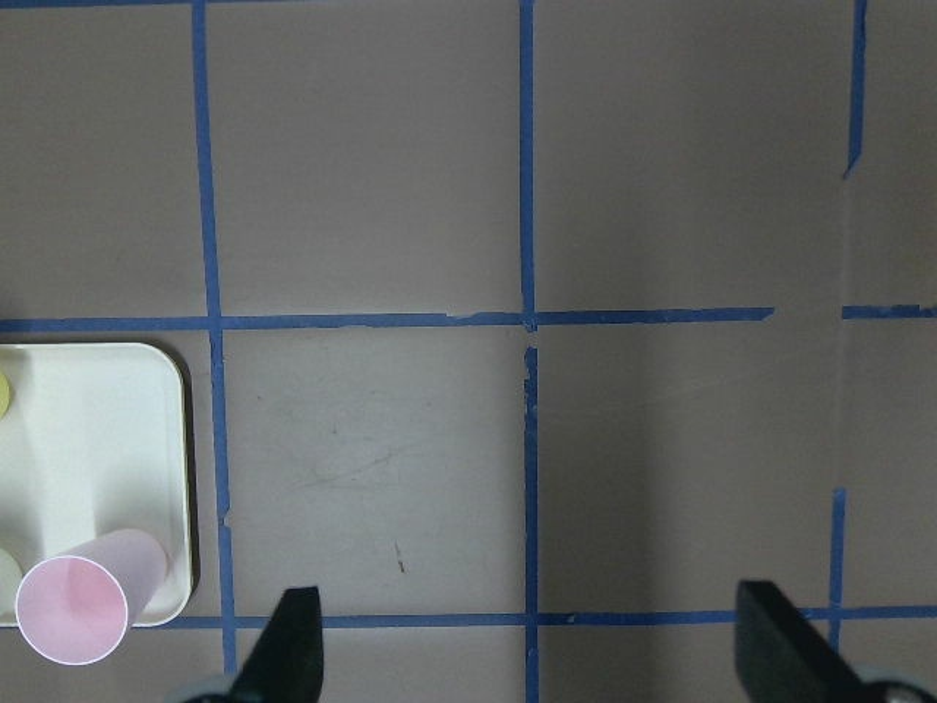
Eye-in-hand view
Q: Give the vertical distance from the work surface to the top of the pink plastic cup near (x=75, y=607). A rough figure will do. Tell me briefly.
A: It reaches 9 centimeters.
